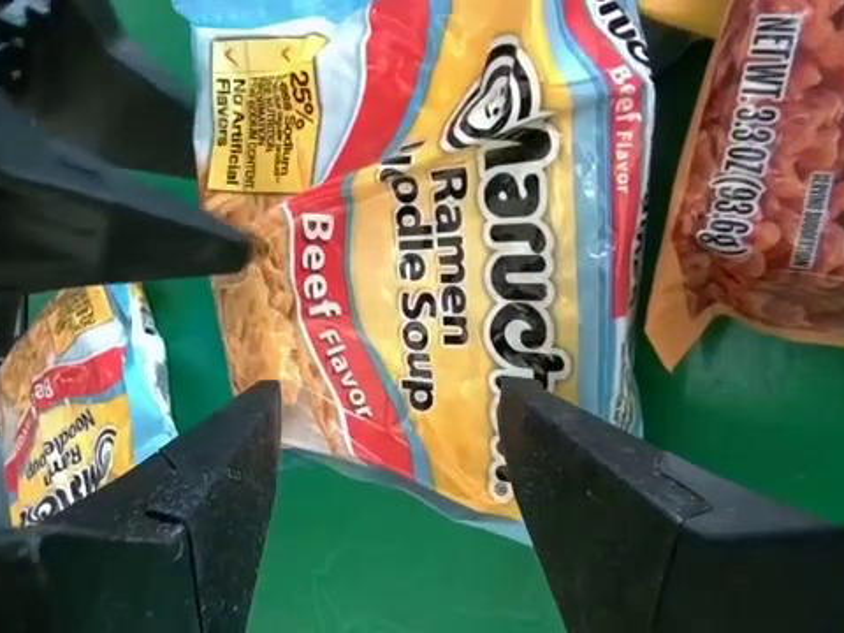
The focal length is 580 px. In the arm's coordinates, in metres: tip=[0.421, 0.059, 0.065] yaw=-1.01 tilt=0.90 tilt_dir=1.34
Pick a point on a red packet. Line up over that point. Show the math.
Red packet: at (809, 176)
Going straight down, the gripper lands at: (464, 419)
Error right in the image ≈ 0.065 m
Error up in the image ≈ 0.037 m
Image right, in the arm's axes = (cos(yaw), sin(yaw)) = (cos(-1.01), sin(-1.01)) = (0.532, -0.847)
Image up, in the arm's axes = (-sin(yaw), cos(yaw)) = (0.847, 0.532)
Move = error right × image right + error up × image up = 0.065 × (0.532, -0.847) + 0.037 × (0.847, 0.532) = (0.066, -0.035) m
Target = tip + move = (0.421, 0.059) + (0.066, -0.035) = (0.487, 0.024) m
Distance to move = √(0.066² + (-0.035)²) = 0.075 m
Lined up before moving (within 0.02 m)? 0.075 ≥ 0.02, so no
